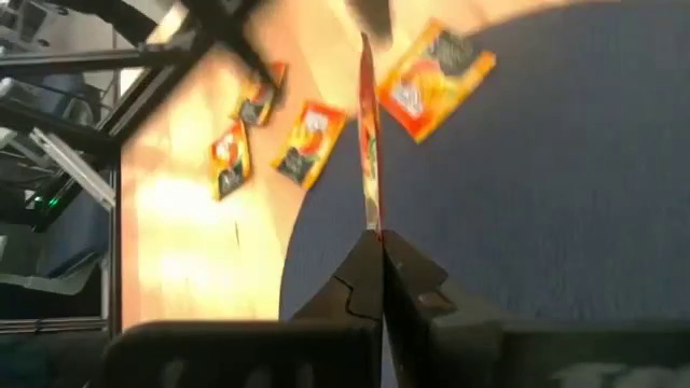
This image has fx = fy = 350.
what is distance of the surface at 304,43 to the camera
0.373 metres.
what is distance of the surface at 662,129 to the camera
0.181 metres.
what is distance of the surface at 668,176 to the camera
0.175 metres.
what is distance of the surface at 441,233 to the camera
0.234 metres.
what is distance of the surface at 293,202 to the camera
0.321 metres.
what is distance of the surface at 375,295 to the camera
0.066 metres.
